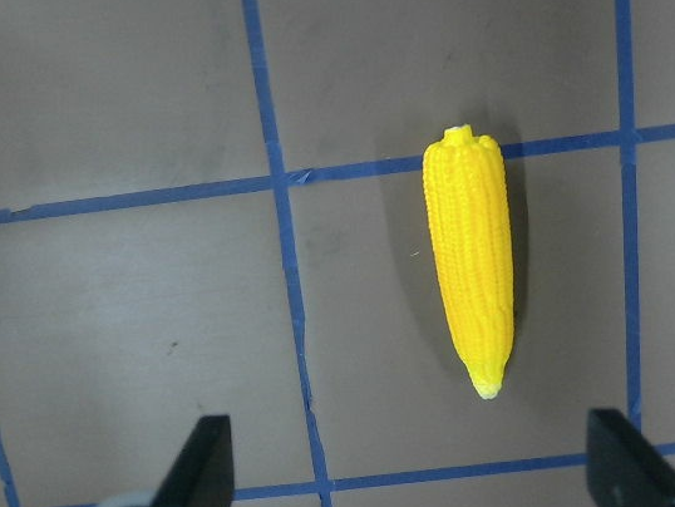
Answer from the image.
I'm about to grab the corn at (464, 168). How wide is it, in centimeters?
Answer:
about 4.8 centimeters
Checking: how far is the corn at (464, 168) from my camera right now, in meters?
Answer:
about 0.348 meters
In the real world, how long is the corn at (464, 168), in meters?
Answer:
about 0.186 meters
